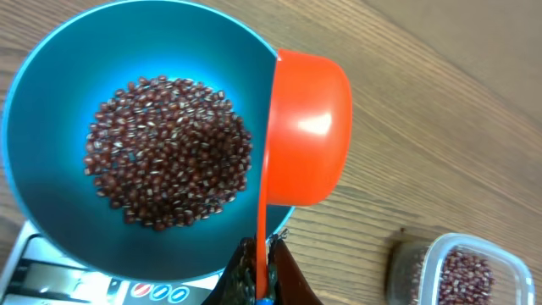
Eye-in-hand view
- Tell me the distance between the camera and the blue bowl located at <42, 101>. A rough figure will do.
- 15 centimeters
- Which is further off, the orange scoop located at <309, 139> or the surface at <141, 118>?
- the surface at <141, 118>
- Tell me the distance from the viewpoint to the surface at <456, 257>. A rough figure will do.
- 31 centimeters
- The surface at <366, 55> and the surface at <118, 207>: which of them is farther from the lens?
- the surface at <366, 55>
- Please compute the straight-line distance between the surface at <118, 207> and the blue bowl located at <42, 101>. A rough figure will do.
- 8 centimeters
- Work out how much farther the surface at <380, 106> lies from the camera than the surface at <286, 126> does. A rough figure will do.
- 26 centimeters
